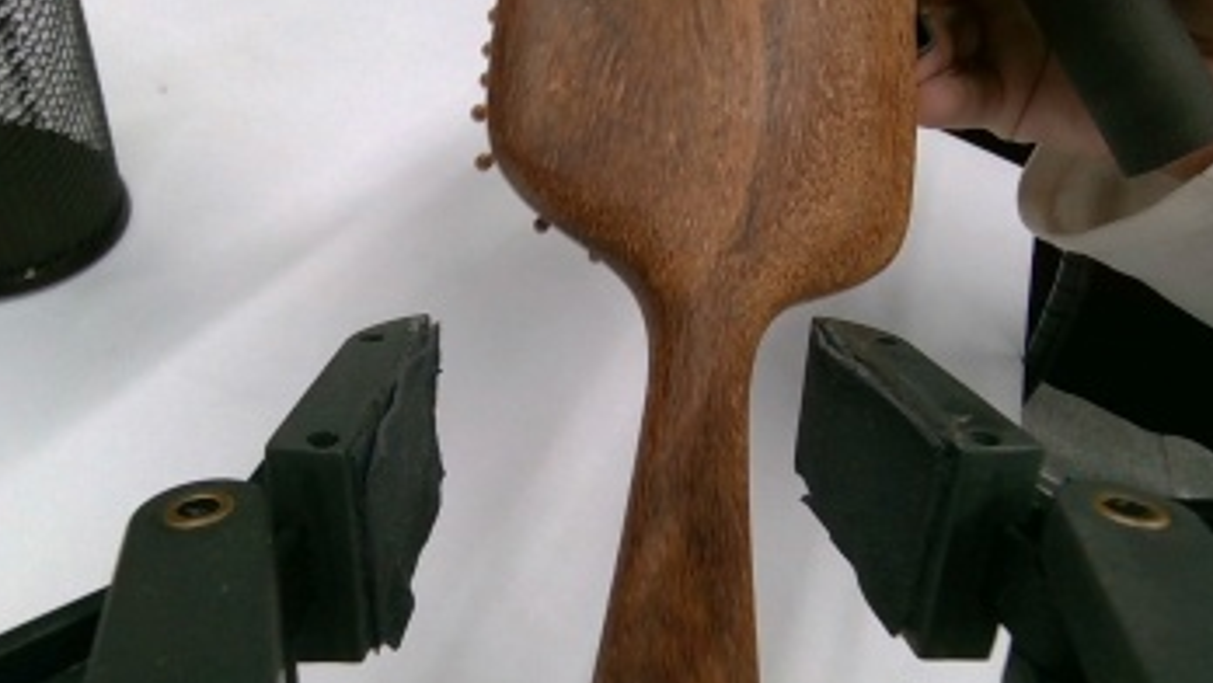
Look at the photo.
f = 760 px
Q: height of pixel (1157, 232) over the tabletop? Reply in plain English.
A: Its height is 7.6 cm.
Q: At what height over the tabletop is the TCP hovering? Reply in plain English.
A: I'd estimate 9.9 cm.
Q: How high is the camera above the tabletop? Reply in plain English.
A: It's 17.8 cm up.
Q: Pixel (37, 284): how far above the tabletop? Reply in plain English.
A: It's 0.0 cm up.
